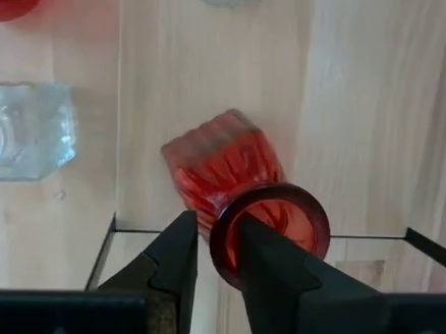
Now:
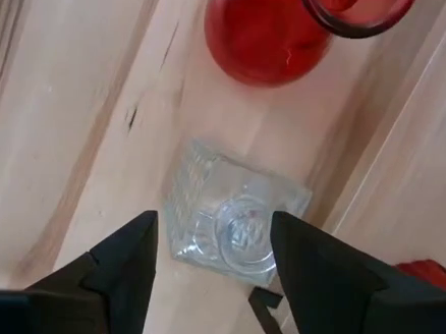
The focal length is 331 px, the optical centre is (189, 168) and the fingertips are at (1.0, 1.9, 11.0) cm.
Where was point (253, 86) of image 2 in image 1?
[14, 18]
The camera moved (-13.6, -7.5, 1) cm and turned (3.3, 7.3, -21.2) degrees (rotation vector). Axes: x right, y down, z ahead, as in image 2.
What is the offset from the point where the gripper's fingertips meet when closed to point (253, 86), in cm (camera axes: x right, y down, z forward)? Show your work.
In image 1: (14, 18)
Lens distortion: small
Corrected for the turn = (14, 18) rotated by (-3.3, -7.3, 21.2) degrees = (31, -31)
Shift in x = 31 - 253 = -222 px
Pixels from centre = 31 - 189 = -158 px
Depth = (focal length × move right - pixels from centre × move ahead) / shift = (331 × (-13.6) - (-158) × 1) / (-222) = (-4501.6 - (-158)) / (-222) = -4343.6 / (-222) = 19.6 cm
Right of the camera = (x - centre x) × depth / focal length = (253 - 189) × 19.6 / 331 = 3.8 cm
Down from the camera = (y - centre y) × depth / focal length = (86 - 168) × 19.6 / 331 = -4.9 cm
Offset = (right, down, depth) - fingertips = (3.8, -4.9, 19.6) - (1.0, 1.9, 11.0) = (2.8, -6.8, 8.6) cm
Between the fingers? no
